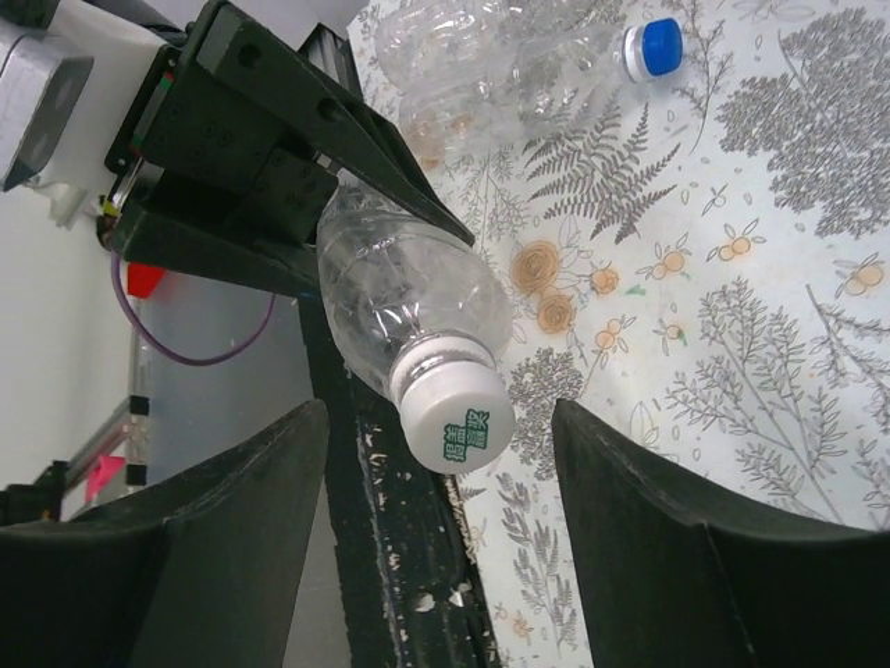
[request] Quick check: how far is the blue cap at x=662, y=38 from the bottle at x=419, y=309?
A. 26.1 centimetres B. 55.5 centimetres
[reply] A
[request] Measure the width of the white cap at x=455, y=409 from the image.
A. 8.2 centimetres B. 2.8 centimetres C. 4.0 centimetres D. 5.8 centimetres
[reply] B
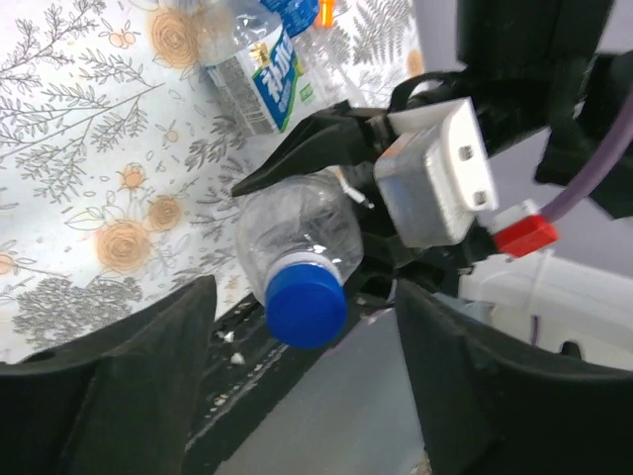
[request] Quick check: how far is the bottle at x=298, y=232 from the blue cap at x=307, y=306?
A. 4.4 centimetres B. 2.3 centimetres C. 1.2 centimetres
[reply] A
[request] Measure the width of the blue cap from the image.
A. 2.9 centimetres B. 4.2 centimetres
[reply] A
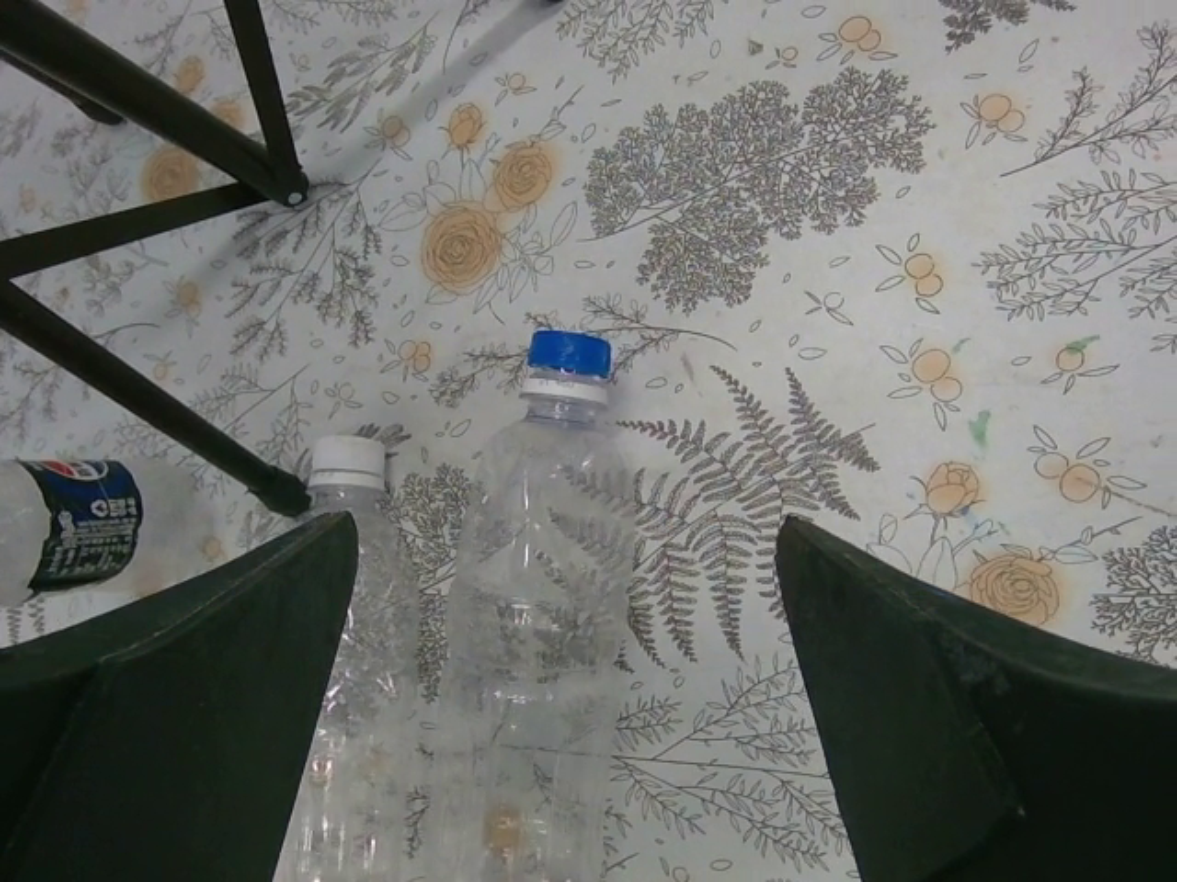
[request] Quick check: how far is the blue cap at x=558, y=350 from the white bottle cap at x=350, y=460?
A. 5.1 centimetres B. 10.5 centimetres
[reply] B
[request] Measure the width of the white bottle cap at x=350, y=460 from the image.
A. 1.0 centimetres B. 2.0 centimetres
[reply] B
